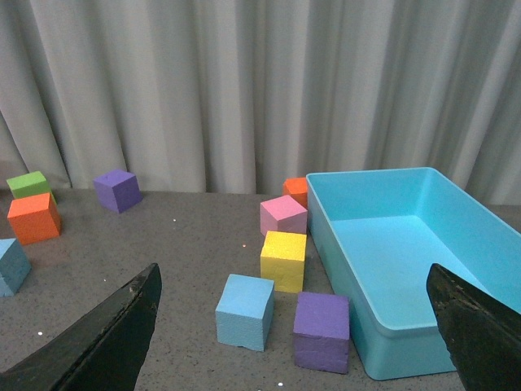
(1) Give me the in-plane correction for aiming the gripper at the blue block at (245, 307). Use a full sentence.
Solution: Relative to where the gripper currently aims, the blue block at (245, 307) lies 2.6 centimetres to the left and 22.0 centimetres down.
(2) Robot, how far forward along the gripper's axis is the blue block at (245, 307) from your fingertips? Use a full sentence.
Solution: In the pointing direction, the distance still to close between the jaws and the blue block at (245, 307) is 18.1 centimetres.
